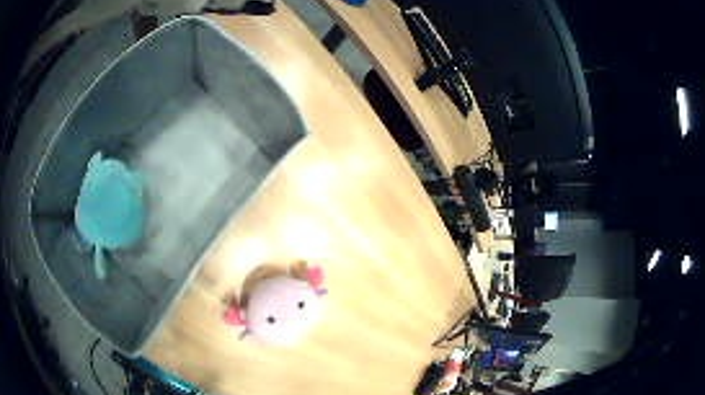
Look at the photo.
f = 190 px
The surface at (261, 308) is 78 mm above the tabletop.
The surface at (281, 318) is 91 mm above the tabletop.
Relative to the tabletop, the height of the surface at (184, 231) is 16 mm.
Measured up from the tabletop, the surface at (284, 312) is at 90 mm.
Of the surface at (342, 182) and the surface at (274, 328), the surface at (274, 328) is higher.
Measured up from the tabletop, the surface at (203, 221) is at 16 mm.
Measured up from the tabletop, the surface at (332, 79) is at 0 mm.
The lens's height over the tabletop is 357 mm.
